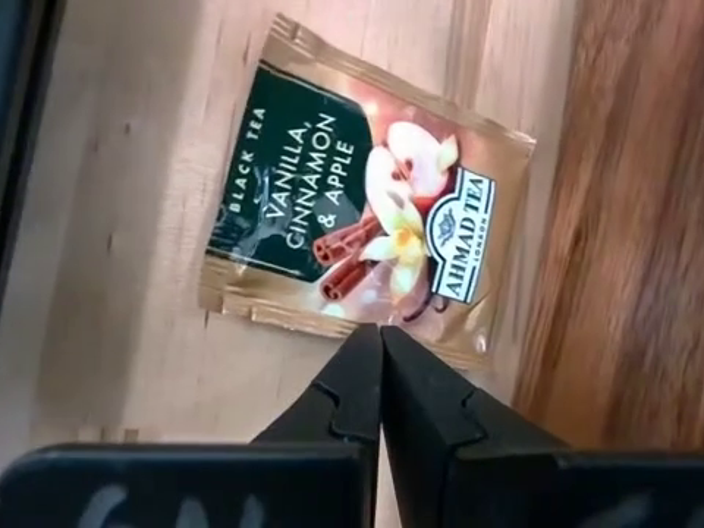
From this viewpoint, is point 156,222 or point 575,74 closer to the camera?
point 156,222

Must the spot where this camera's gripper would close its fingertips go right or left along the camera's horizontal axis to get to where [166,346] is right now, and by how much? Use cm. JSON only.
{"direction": "left", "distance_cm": 4.6}

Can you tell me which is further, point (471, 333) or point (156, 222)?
point (471, 333)

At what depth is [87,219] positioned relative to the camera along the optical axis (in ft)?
0.293

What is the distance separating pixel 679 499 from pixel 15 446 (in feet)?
0.333

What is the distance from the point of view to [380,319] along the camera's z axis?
0.382ft

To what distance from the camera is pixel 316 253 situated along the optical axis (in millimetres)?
109

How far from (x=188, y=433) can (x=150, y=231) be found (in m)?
0.043

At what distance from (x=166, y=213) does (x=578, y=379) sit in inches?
3.96

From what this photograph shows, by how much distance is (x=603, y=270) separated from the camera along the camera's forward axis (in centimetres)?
11.4

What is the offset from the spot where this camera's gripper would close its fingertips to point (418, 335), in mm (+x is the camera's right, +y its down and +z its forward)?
(9, -2, 11)

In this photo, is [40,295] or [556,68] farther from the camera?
[556,68]

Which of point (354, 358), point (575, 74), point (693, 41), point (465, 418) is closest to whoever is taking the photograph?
point (465, 418)

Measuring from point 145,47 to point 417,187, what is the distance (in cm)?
6.7

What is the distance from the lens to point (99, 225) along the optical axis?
0.090 meters

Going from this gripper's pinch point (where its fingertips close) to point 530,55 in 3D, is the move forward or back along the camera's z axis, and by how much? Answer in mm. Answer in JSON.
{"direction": "forward", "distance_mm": 22}

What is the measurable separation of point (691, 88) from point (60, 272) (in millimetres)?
136

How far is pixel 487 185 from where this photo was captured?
0.127m

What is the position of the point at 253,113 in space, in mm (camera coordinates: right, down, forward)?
(-22, -33, 103)

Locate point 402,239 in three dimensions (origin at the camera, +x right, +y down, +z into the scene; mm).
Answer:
(12, -6, 117)

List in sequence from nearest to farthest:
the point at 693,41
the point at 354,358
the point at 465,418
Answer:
the point at 465,418 < the point at 354,358 < the point at 693,41

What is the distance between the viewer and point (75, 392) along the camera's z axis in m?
0.090

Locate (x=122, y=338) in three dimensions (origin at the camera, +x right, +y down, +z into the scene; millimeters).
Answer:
(-46, 15, 93)

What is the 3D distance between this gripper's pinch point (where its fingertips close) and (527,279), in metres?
0.048

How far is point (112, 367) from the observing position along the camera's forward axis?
0.093 metres

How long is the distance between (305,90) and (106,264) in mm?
57

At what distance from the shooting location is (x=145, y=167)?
0.094 metres
